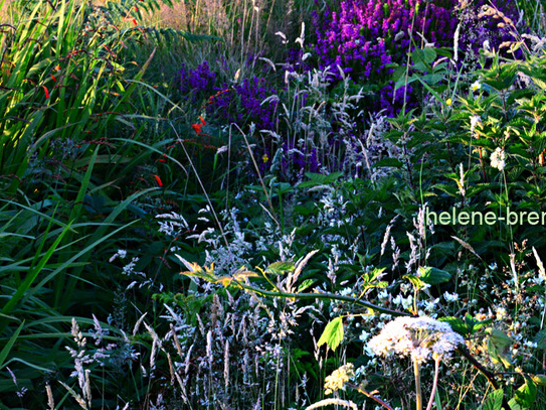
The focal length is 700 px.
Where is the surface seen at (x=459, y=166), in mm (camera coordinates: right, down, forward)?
(740, -152, 2776)

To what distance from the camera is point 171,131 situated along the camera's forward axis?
3635 mm

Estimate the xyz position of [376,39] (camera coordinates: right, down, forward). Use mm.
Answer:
(699, -1113, 4710)

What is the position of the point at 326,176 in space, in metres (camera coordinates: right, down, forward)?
(0.22, -0.12, 2.95)

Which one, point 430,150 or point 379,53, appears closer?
point 430,150

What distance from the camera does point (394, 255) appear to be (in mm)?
2144

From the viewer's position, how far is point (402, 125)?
9.12 ft

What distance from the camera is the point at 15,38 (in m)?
3.43

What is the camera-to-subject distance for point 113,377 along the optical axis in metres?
2.39

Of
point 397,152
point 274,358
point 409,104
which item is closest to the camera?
point 274,358

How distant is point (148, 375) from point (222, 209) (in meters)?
1.11

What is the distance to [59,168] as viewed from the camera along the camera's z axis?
283 cm

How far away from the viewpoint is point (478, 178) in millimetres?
2789

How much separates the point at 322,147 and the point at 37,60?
1441 millimetres

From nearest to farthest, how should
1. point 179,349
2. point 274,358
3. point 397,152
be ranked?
point 179,349 → point 274,358 → point 397,152

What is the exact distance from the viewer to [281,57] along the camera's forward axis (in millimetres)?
5226

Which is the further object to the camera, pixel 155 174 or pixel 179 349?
pixel 155 174

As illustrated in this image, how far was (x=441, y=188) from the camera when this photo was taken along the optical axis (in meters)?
2.59

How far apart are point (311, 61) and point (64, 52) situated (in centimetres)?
193

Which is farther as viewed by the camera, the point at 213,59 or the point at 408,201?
the point at 213,59

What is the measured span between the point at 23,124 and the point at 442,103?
70.1 inches

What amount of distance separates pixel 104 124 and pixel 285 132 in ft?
4.31

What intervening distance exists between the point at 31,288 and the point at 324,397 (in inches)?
41.7
